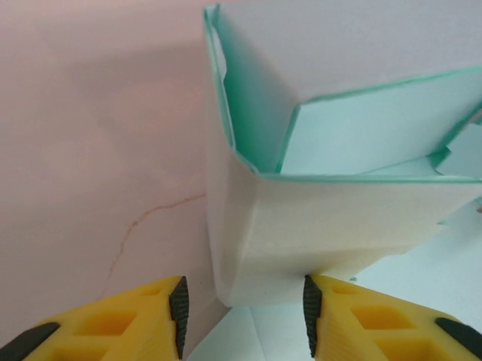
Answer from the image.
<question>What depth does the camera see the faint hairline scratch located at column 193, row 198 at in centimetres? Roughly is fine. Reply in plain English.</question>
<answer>The distance between the camera and the faint hairline scratch located at column 193, row 198 comes out to 15 cm.</answer>
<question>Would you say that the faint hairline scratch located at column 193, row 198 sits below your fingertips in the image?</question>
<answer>No.</answer>
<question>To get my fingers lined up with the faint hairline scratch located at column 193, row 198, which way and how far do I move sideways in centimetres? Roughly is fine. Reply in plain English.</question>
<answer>The left/right gap between the gripper fingers and the faint hairline scratch located at column 193, row 198 measures 3 cm to the left.</answer>
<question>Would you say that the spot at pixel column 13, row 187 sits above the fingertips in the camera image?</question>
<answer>Yes.</answer>
